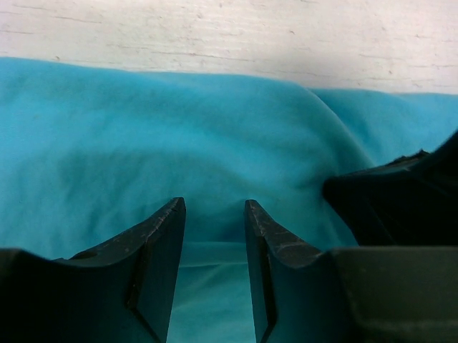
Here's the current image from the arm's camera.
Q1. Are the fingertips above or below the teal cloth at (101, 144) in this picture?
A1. The fingertips appear below the teal cloth at (101, 144) in the picture.

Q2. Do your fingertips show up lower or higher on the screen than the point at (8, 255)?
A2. In the picture, the fingertips appear higher than the point at (8, 255).

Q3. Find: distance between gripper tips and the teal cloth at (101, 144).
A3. 6.6 cm from the fingertips.

